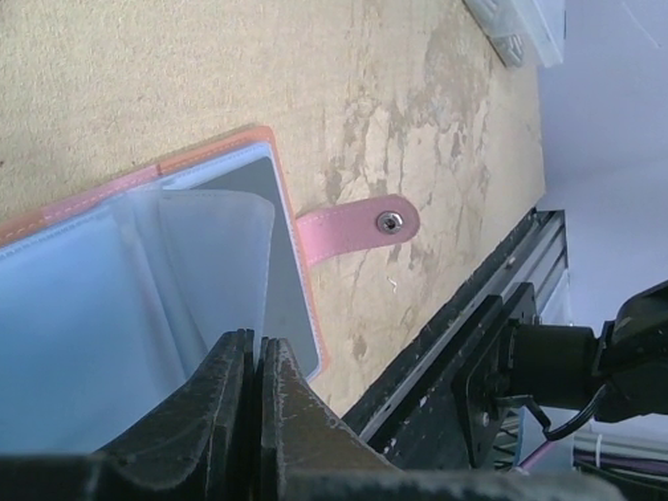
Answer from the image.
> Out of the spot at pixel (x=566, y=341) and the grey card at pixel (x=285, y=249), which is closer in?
grey card at pixel (x=285, y=249)
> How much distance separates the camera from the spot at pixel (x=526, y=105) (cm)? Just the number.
58.1
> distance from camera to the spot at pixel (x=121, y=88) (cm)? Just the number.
16.0
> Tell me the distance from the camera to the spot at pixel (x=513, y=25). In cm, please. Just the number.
44.0
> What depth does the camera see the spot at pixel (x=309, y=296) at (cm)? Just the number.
23.8
